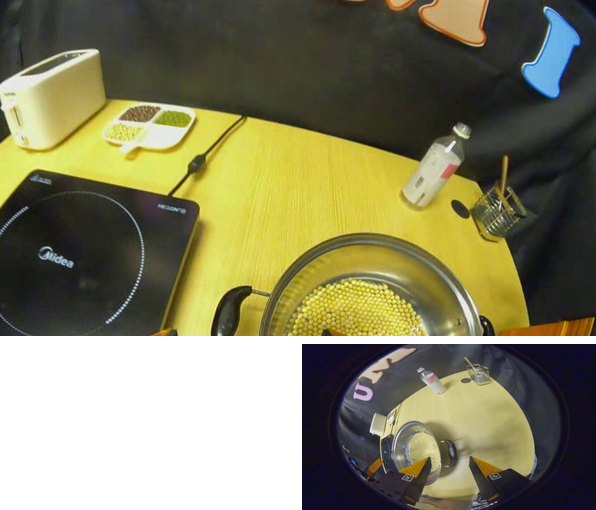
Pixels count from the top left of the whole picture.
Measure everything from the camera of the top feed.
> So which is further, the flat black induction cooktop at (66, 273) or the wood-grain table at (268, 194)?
The wood-grain table.
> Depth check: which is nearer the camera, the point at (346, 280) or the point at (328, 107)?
The point at (346, 280).
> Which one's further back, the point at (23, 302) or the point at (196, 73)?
The point at (196, 73).
